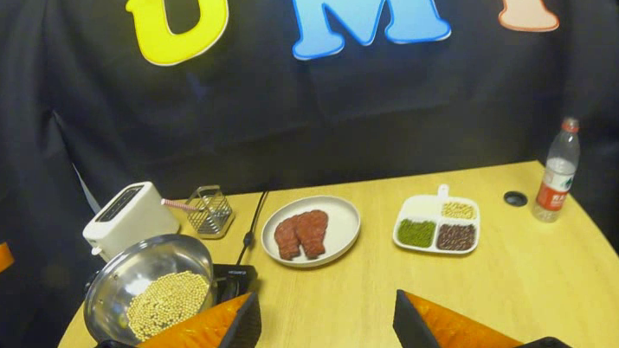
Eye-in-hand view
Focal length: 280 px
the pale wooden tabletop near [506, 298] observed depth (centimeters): 29
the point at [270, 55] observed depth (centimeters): 58
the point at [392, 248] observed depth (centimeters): 47
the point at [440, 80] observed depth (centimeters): 54
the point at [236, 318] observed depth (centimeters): 11
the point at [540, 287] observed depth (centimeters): 28
